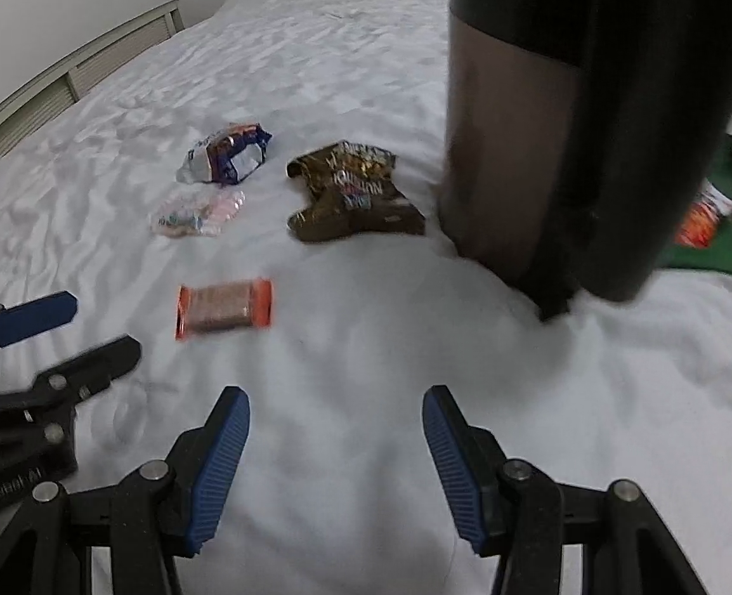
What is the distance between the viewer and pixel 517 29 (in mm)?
117

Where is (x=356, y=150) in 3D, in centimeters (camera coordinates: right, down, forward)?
(-0.6, -10.0, 25.3)

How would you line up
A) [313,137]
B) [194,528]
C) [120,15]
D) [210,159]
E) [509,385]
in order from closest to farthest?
[194,528] < [509,385] < [210,159] < [313,137] < [120,15]

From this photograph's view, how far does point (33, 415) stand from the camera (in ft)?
0.306

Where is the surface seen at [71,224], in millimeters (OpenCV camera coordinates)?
(-269, -67, 280)

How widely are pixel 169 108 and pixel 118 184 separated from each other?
0.563 ft

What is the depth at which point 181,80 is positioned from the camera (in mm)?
498

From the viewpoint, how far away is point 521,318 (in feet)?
0.638

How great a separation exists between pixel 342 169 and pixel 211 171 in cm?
12.4

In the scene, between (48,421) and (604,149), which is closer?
(48,421)

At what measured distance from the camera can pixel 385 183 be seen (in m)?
0.253

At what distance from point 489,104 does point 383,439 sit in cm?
16.0

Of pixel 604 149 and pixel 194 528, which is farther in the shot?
pixel 604 149

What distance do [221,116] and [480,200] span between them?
30.1cm

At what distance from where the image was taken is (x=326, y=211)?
241 mm

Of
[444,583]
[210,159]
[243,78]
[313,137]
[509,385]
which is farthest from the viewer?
[243,78]

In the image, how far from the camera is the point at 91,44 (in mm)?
999

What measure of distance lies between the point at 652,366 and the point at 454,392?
112mm

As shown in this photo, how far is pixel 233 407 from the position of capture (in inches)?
4.16

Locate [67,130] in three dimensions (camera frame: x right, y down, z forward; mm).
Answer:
(-462, -263, 438)

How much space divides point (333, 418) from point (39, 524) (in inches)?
5.27

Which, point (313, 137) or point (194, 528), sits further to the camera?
point (313, 137)

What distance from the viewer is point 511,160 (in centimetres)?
17.3
